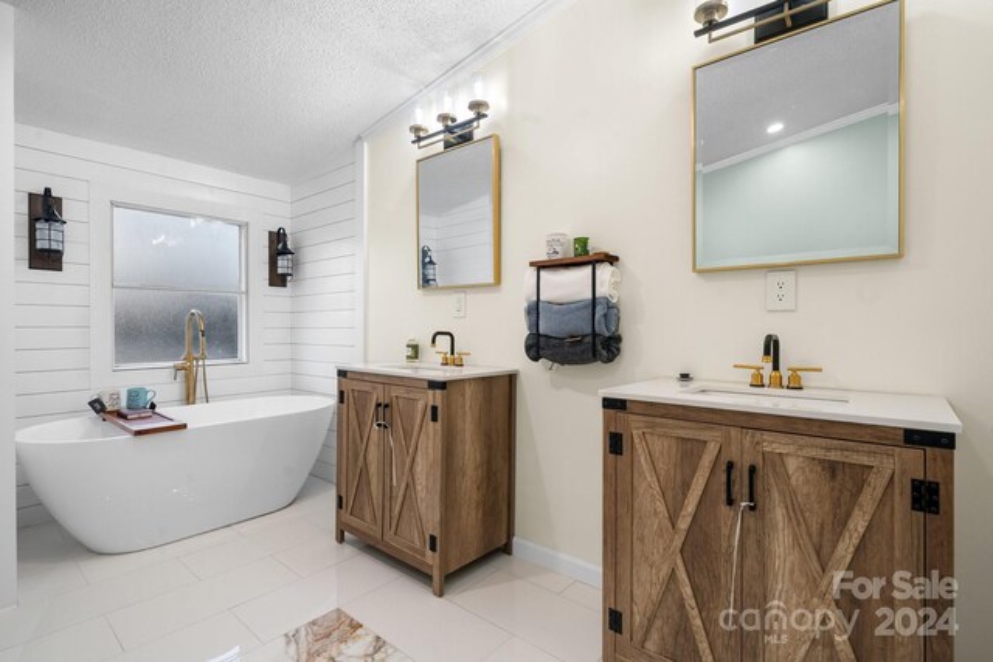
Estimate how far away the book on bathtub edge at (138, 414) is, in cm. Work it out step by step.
Endpoints: (117, 412), (155, 412)
Actual size ~ 23.5 cm
Size in the image = 155 - 117 = 38 px
Focal length ~ 470 px
Distance = focal length * actual size / size in the image = 470 * 23.5 / 38 = 290.7 cm
